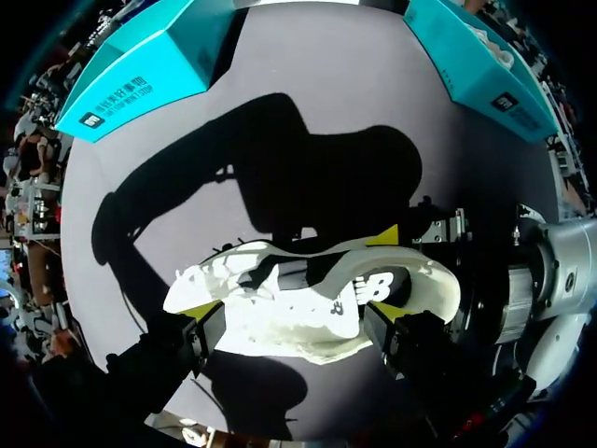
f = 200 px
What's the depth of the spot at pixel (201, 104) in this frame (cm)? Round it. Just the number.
23

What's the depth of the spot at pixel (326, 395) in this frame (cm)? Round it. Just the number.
22

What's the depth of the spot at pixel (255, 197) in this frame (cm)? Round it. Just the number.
22

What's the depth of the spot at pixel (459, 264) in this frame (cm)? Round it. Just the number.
13

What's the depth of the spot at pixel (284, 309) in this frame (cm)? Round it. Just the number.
14

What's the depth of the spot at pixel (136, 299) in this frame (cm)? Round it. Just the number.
23

